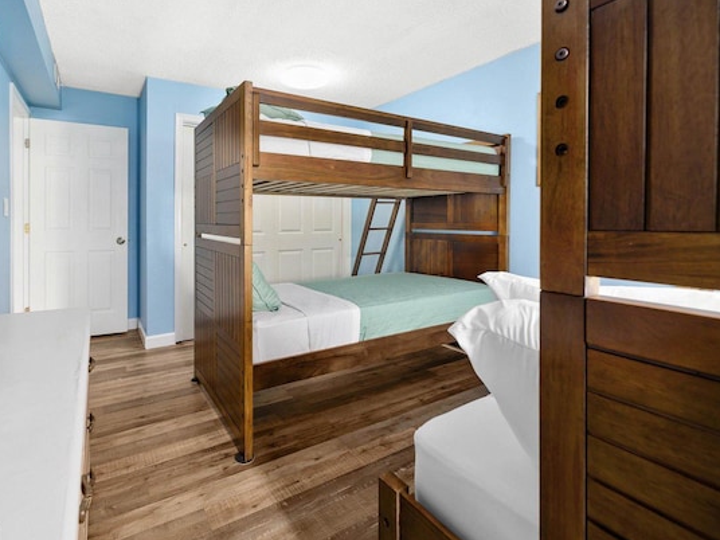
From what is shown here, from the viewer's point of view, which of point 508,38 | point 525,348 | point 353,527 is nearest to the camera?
point 525,348

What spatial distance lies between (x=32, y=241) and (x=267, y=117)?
9.13 feet

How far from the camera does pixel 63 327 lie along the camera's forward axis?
1320 mm

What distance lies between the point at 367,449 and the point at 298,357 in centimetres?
55

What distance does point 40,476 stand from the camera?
52cm

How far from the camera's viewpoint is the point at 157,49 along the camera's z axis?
2.85 m

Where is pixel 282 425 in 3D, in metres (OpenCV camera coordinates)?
(-0.42, 0.83, 2.22)

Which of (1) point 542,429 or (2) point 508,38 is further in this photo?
(2) point 508,38

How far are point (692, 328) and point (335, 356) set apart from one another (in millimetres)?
1871

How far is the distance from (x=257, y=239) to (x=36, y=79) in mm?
2069

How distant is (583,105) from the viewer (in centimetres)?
54

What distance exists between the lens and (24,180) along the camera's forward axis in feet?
11.1

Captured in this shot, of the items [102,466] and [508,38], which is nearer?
[102,466]

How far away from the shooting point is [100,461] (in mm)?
1823

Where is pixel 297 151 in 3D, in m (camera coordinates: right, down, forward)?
(-0.31, -0.59, 2.04)

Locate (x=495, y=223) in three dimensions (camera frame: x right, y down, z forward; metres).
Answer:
(1.01, -0.35, 3.23)

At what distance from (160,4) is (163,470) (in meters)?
2.45

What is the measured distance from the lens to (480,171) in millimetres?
2964

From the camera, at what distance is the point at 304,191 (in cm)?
309

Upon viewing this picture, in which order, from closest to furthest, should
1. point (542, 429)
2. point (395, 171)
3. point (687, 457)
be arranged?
point (687, 457)
point (542, 429)
point (395, 171)

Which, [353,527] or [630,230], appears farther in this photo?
[353,527]

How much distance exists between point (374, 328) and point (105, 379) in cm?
191

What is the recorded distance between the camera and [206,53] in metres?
2.93
